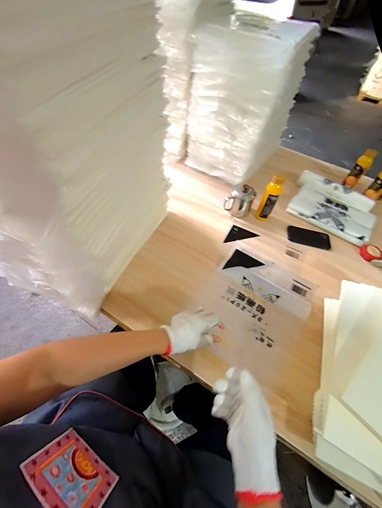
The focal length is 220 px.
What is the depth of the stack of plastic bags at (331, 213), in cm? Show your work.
Edge pixels: (297, 192), (374, 227)
Actual size across the view ≈ 32.6 cm
Apparent size = √((374 − 297)² + (227 − 192)²) = 85 px
Distance from the camera = focal length × actual size ÷ apparent size = 220 × 32.6 ÷ 85 = 84.4 cm
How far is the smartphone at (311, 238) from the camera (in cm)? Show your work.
Edge pixels: (286, 232), (330, 243)
Actual size across the view ≈ 16.0 cm
Apparent size = √((330 − 286)² + (243 − 232)²) = 45 px
Distance from the camera = focal length × actual size ÷ apparent size = 220 × 16.0 ÷ 45 = 78.2 cm
